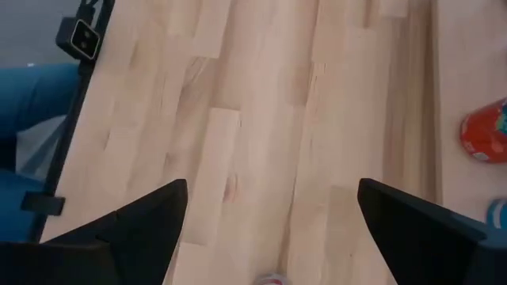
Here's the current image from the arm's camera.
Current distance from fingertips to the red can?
around 0.276 m
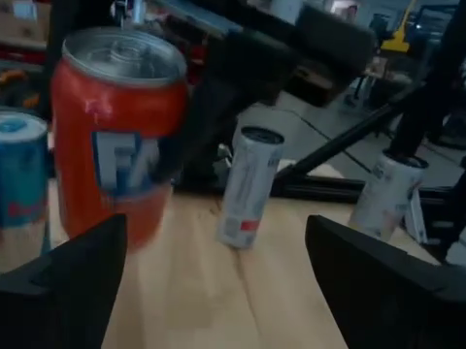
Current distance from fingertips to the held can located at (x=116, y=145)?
around 0.059 m
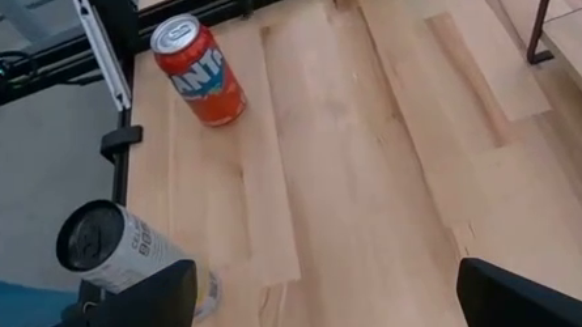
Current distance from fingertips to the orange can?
around 0.379 m
